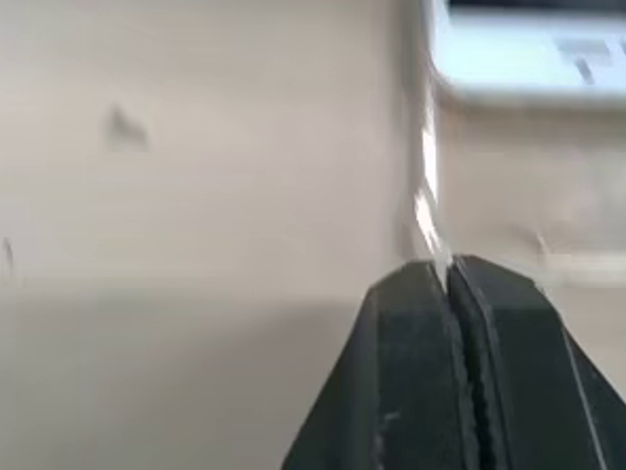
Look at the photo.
> Work out how far the point at (x=163, y=96) is from the camera's viewpoint.
A. 4 inches
B. 6 inches
C. 2 inches
B
> the depth at the point at (x=599, y=384)?
A. 6 inches
B. 12 inches
C. 3 inches
D. 24 inches
C
> Measure how far the point at (x=305, y=13) and the point at (x=599, y=384) are from each other.
A. 2 inches
B. 8 inches
C. 4 inches
C
> How far away from the viewer does the point at (x=248, y=102) sit?
A. 10 inches
B. 6 inches
B
> What's the depth to the point at (x=305, y=13)?
A. 6 inches
B. 4 inches
A
